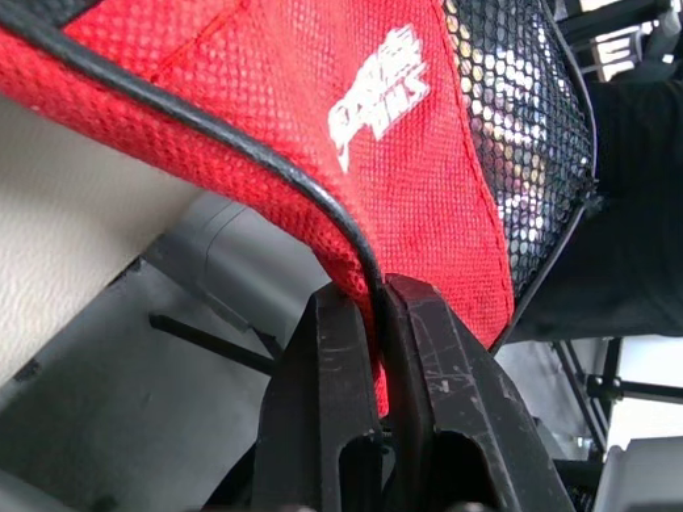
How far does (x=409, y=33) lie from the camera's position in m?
0.141

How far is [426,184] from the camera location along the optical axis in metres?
0.147

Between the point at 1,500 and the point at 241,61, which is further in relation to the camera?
the point at 1,500

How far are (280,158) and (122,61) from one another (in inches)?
0.92

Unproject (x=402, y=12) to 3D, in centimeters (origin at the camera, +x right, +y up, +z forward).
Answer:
(1.6, 6.5, 13.6)

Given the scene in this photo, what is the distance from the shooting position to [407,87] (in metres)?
0.139

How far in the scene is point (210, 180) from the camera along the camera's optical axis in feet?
0.218

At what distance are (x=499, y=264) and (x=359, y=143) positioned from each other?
70 mm

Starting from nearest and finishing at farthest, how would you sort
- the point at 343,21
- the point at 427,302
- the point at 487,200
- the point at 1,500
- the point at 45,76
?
the point at 45,76 → the point at 427,302 → the point at 343,21 → the point at 487,200 → the point at 1,500

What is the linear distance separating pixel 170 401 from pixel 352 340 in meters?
0.796

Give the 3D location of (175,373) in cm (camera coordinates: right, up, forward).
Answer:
(-26.1, -18.4, 79.8)

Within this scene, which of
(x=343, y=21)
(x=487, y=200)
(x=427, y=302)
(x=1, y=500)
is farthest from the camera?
(x=1, y=500)

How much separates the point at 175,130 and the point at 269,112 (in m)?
0.015

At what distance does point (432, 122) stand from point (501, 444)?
105 mm

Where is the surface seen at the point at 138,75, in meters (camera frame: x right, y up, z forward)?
(-0.026, 0.023, 0.064)

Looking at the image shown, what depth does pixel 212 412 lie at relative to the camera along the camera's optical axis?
32.84 inches

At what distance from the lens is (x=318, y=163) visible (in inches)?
2.90

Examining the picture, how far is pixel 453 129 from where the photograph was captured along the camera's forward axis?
154 millimetres

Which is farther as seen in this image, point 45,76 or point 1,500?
point 1,500

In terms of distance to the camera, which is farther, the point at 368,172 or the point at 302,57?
the point at 368,172

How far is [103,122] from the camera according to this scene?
0.061 metres

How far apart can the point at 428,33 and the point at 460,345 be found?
10.6 centimetres

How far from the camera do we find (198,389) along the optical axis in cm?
82.1
